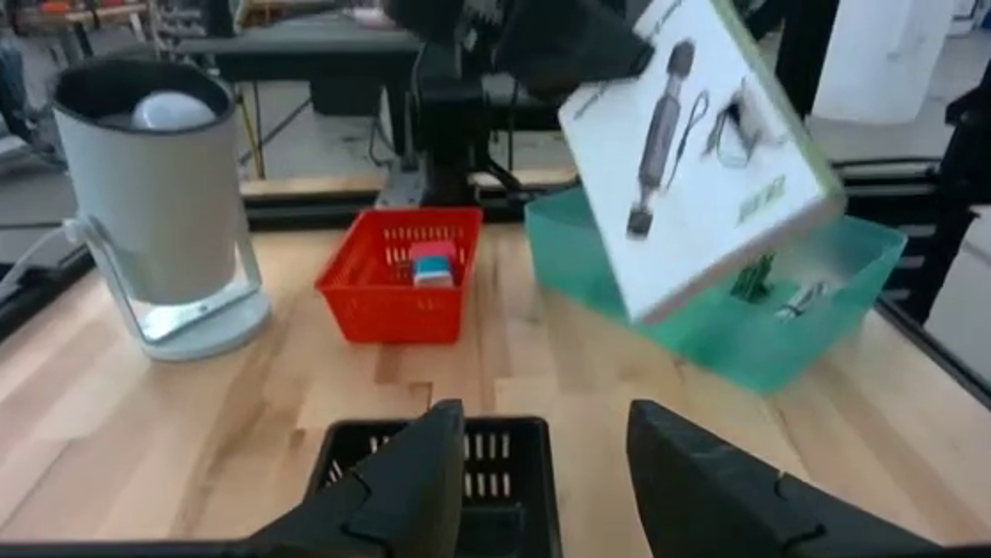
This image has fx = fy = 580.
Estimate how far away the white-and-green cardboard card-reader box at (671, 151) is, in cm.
20.9
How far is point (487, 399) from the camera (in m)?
0.388
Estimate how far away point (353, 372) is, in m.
0.417
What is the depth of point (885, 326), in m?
0.446
